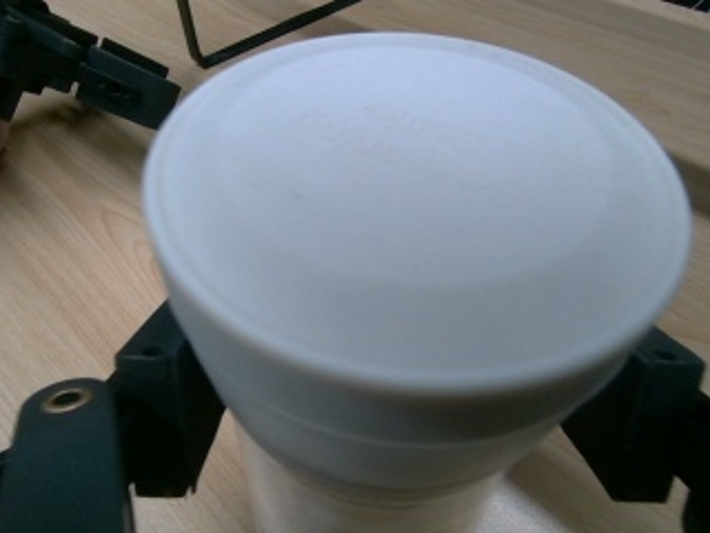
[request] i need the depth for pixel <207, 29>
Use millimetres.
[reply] 367 millimetres
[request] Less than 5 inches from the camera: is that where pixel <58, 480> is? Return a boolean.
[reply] true
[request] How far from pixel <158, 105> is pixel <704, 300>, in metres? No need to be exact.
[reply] 0.25 metres
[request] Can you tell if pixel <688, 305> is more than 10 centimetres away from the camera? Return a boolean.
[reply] true
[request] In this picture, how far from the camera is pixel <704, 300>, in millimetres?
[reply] 214 millimetres
